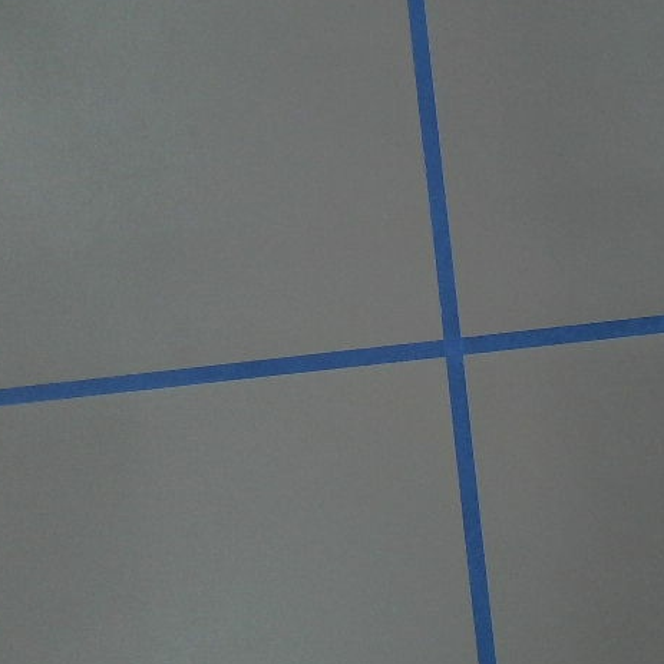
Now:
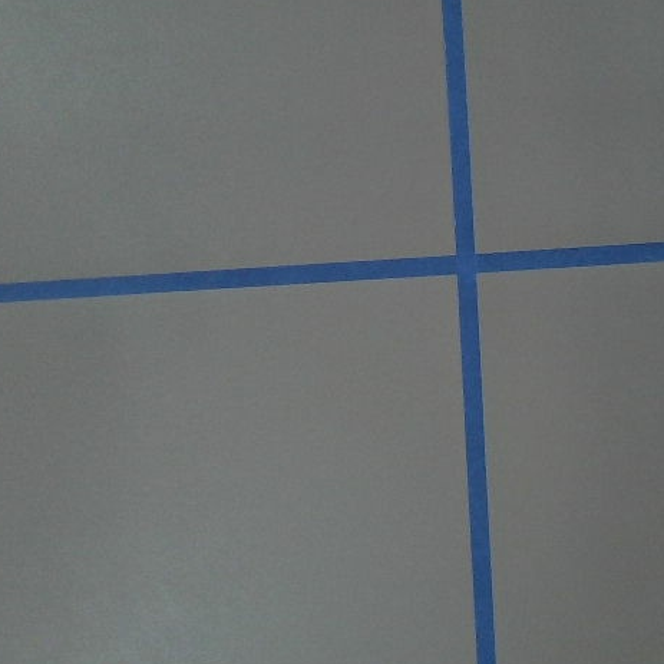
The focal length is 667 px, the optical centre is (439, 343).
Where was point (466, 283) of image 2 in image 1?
[454, 364]
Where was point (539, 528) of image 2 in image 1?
[535, 592]
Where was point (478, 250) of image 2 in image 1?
[463, 334]
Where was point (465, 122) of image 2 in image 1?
[444, 219]
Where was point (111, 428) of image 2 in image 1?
[125, 517]
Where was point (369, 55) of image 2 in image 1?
[355, 164]
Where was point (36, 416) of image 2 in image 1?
[54, 510]
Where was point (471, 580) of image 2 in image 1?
[473, 646]
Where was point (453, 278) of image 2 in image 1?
[442, 361]
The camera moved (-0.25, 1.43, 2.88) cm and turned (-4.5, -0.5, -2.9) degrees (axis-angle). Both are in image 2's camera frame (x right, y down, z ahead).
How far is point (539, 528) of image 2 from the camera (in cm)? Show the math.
Same point in image 1: (535, 592)
Lens distortion: small
With the camera's turn undone = (535, 592) rotated by (4.5, 0.5, 2.9) degrees = (527, 539)
Parallax in x = 527 - 539 = -12 px
Pixels from centre = 527 - 439 = 88 px
Depth = (focal length * move right - pixels from centre * move ahead) / parallax = (667 * (-0.25) - 88 * 2.88) / (-12) = (-166.75 - 253.44) / (-12) = -420.19 / (-12) = 35.0 cm
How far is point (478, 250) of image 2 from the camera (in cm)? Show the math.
Same point in image 1: (463, 334)
Lens distortion: small
With the camera's turn undone = (463, 334) rotated by (4.5, 0.5, 2.9) degrees = (471, 283)
Parallax in y = 283 - 250 = 33 px
Pixels from centre = 283 - 343 = -60 px
Depth = (focal length * move down - pixels from centre * move ahead) / parallax = (667 * 1.43 - (-60) * 2.88) / 33 = (953.81 - (-172.8)) / 33 = 1126.61 / 33 = 34.1 cm
